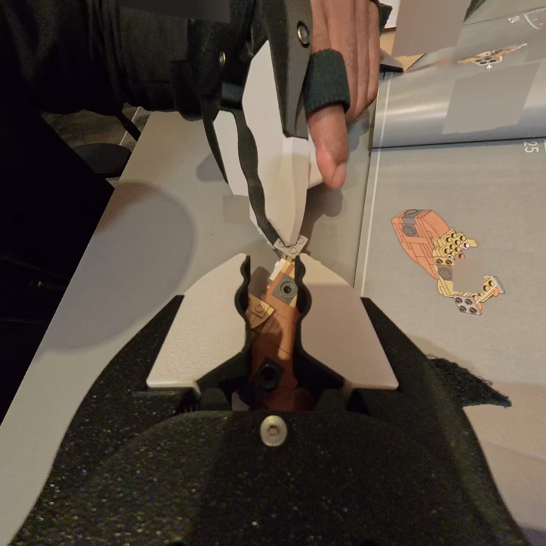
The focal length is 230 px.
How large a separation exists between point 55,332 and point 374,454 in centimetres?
27.5

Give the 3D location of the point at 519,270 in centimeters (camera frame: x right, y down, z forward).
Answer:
(13.9, -0.1, 12.9)

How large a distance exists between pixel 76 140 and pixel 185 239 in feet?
8.537

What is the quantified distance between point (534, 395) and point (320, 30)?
20.2 cm

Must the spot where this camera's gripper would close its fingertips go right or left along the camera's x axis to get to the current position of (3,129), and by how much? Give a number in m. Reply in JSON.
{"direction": "left", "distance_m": 0.251}

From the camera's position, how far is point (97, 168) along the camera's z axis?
441 millimetres

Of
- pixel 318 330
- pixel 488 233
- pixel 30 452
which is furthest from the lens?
pixel 30 452

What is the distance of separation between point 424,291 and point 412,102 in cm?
12.7

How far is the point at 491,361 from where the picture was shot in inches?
4.63

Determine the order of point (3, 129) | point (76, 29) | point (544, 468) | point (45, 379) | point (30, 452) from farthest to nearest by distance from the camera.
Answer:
point (76, 29)
point (3, 129)
point (45, 379)
point (30, 452)
point (544, 468)

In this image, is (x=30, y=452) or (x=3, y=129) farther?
(x=3, y=129)

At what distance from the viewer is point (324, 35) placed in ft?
0.363

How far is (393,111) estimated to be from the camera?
158 millimetres

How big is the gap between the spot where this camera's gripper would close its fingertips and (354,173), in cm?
10.6

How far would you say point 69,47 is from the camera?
0.244m

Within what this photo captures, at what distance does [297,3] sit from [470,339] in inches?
6.90

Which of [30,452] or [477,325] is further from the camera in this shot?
[30,452]

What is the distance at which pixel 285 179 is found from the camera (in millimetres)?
114

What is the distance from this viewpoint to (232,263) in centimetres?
11.5

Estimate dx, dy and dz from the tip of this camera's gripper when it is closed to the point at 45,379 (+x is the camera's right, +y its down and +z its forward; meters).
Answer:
(-0.191, 0.099, 0.049)

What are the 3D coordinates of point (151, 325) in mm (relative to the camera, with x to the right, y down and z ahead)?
(-42, 18, 80)

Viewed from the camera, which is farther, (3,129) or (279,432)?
(3,129)

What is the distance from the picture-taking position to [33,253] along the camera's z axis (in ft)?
0.754

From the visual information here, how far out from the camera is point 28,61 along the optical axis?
0.234 metres

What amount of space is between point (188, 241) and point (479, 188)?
0.221m

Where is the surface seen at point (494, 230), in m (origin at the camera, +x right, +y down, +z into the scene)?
(0.135, -0.026, 0.140)

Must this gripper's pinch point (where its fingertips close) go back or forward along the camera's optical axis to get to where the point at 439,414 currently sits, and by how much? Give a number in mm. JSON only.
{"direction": "back", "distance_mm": 87}
